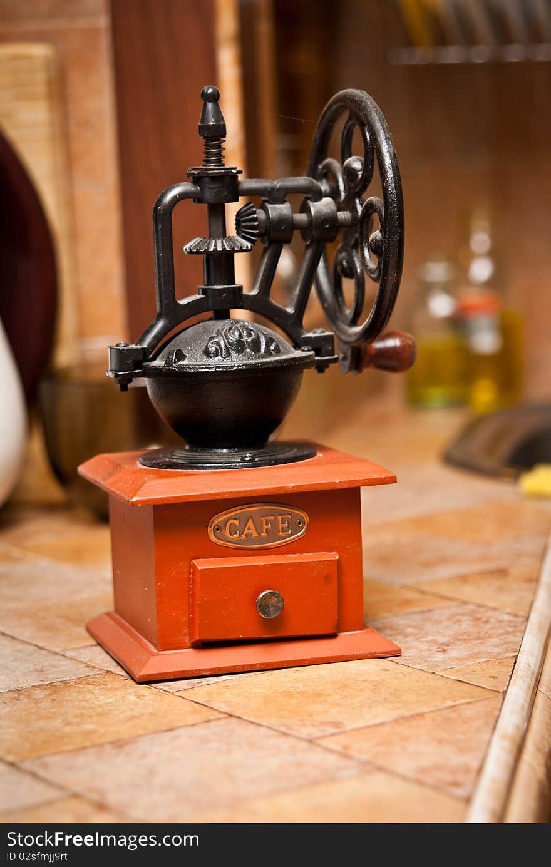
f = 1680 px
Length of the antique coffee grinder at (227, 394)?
26.6 cm.

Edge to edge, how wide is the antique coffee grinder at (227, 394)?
13.5 cm.

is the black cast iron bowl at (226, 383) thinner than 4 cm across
Nope.

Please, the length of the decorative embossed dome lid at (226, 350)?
7.6 cm.

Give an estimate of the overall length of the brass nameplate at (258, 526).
4.5 cm.

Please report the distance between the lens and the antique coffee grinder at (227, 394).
74.8 cm.

